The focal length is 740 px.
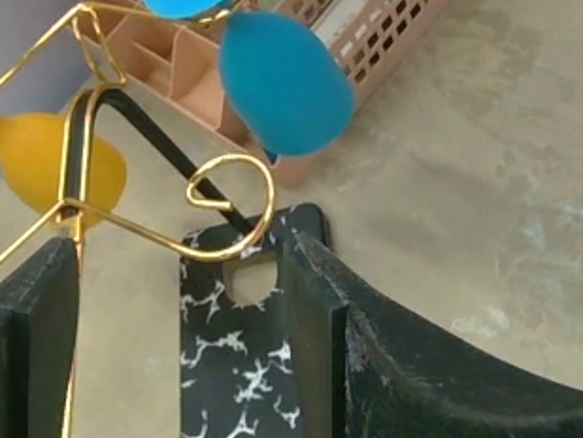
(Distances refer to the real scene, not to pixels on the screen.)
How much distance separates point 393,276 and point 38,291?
534 millimetres

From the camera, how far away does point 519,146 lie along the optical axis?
0.637 m

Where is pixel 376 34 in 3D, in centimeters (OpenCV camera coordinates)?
(7.5, -16.7, 67.7)

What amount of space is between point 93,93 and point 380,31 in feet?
1.065

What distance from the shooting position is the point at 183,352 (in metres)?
0.641

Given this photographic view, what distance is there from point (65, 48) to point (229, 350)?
0.452 m

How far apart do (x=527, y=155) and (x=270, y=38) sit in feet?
0.861

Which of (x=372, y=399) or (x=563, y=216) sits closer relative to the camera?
(x=372, y=399)

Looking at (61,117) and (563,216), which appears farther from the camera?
(563,216)

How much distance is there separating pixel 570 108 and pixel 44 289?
1.964 feet

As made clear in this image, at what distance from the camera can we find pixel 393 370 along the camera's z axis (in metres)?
0.083

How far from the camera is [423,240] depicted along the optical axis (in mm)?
630

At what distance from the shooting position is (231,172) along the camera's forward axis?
2.397 feet

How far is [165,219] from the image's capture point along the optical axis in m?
0.735

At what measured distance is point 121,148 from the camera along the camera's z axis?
0.802m

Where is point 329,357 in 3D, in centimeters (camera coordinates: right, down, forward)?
(0.5, 1.8, 10.2)

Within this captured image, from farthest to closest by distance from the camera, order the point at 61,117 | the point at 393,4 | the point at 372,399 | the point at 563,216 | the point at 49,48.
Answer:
the point at 49,48
the point at 393,4
the point at 563,216
the point at 61,117
the point at 372,399

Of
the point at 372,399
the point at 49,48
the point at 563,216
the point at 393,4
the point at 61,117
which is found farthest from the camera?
the point at 49,48

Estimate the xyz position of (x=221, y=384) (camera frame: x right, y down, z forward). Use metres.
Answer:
(-0.059, 0.135, 0.616)

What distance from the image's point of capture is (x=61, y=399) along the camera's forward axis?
122 millimetres

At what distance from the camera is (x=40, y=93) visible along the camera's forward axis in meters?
0.870

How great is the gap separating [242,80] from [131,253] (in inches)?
11.94

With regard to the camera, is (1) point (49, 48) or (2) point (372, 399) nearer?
(2) point (372, 399)
